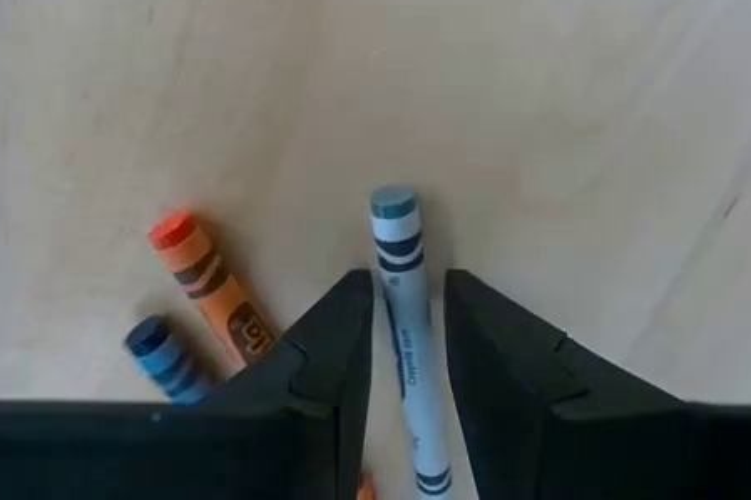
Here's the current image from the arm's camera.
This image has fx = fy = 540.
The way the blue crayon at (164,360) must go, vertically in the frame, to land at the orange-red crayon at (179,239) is up.
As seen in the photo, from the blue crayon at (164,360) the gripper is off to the right.
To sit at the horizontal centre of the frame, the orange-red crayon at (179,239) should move right.
